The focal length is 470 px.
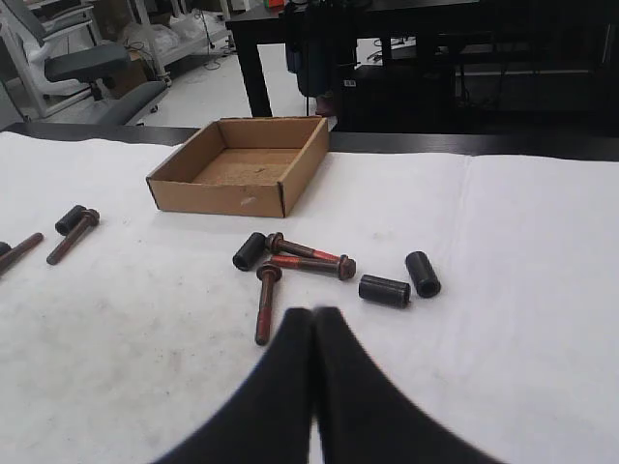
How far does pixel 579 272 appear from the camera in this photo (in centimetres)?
34.1

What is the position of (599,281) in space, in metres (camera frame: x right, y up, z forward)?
(0.200, -0.050, 0.330)

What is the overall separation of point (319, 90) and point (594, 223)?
4.036 feet

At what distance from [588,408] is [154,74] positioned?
376.6 cm

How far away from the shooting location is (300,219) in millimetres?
455

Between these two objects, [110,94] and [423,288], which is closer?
[423,288]

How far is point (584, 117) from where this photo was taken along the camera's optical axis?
1925mm

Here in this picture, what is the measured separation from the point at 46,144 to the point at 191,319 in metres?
0.533

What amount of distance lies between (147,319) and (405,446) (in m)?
0.341

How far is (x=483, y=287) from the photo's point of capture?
342mm

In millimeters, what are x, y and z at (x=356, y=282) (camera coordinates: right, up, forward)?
(36, -56, 366)

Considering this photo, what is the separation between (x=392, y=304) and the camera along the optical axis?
33.6 centimetres

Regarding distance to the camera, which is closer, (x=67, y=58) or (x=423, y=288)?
(x=423, y=288)

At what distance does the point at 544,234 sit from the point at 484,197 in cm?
7.0

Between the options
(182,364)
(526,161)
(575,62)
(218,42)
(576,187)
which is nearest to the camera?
(182,364)

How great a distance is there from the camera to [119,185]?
1.903 ft

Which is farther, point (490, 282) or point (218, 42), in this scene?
point (218, 42)

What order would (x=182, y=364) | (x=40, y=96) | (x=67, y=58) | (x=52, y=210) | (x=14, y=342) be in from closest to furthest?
(x=182, y=364) → (x=14, y=342) → (x=52, y=210) → (x=67, y=58) → (x=40, y=96)

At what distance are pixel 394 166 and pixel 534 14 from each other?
2.719 feet

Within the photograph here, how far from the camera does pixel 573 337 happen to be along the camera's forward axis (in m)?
0.295

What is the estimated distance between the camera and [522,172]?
464 millimetres

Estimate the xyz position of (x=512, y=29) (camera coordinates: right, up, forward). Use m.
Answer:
(0.487, 0.435, 1.150)

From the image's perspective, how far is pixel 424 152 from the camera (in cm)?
53.3
